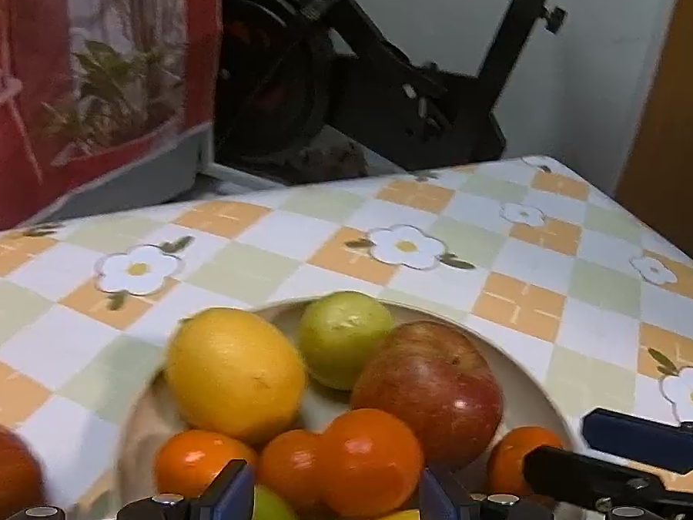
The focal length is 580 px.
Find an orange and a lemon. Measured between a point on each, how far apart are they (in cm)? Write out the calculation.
Orange: at (368, 458), depth ≈ 18.1 cm
Lemon: at (236, 375), depth ≈ 22.2 cm
Offset in the image plane ≈ 5.5 cm
Depth offset = 22.2 − 18.1 = 4.1 cm
Distance = √(offset in the image plane² + depth offset²) = √(5.5² + 4.1²) = 6.9 cm
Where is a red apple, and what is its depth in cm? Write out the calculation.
Pixel: (428, 375)
Opposite edges: (379, 348), (493, 434)
Span in the image = √((493 − 379)² + (434 − 348)²) = 143 px
Physical span ≈ 5.6 cm
Depth = focal length × physical span ÷ span in the image = 580 × 5.6 ÷ 143 = 22.7 cm
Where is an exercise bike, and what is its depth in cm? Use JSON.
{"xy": [282, 79], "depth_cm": 120.4}
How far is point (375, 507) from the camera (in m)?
0.182
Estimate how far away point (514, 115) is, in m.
1.291
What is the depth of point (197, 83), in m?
1.132
